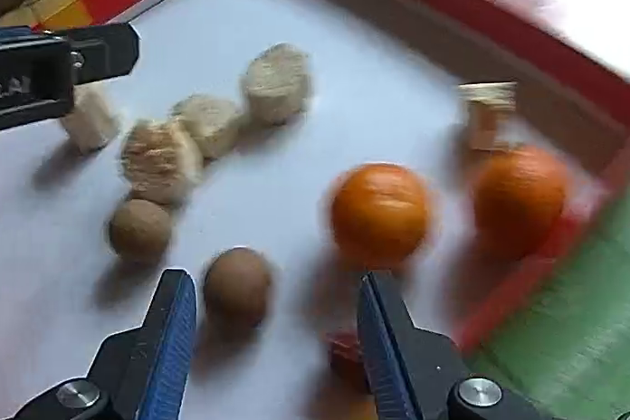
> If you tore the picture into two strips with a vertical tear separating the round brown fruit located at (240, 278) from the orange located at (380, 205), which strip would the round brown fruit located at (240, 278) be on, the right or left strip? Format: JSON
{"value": "left"}
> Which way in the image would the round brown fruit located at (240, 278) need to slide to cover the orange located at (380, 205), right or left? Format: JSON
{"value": "right"}
